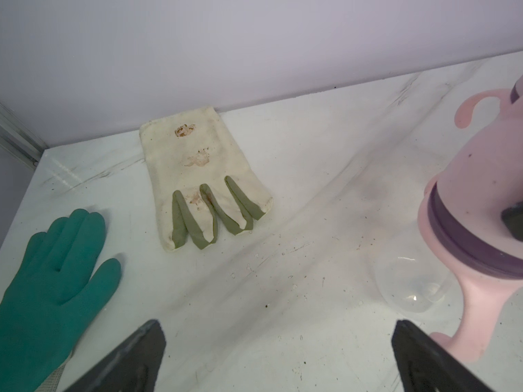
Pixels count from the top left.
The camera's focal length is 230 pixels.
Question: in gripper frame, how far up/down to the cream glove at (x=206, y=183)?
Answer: Shift 3.5 cm down.

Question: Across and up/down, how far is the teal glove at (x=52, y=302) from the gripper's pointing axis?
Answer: Shift 23.8 cm left and 10.7 cm down.

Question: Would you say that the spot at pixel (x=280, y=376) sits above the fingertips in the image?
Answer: No.

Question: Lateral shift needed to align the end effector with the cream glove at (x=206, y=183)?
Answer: 10.5 cm left.

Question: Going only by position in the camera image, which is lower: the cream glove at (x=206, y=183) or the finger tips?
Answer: The finger tips are lower in the camera image.

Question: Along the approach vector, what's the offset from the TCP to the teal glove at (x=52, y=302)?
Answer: Around 10.8 cm forward.

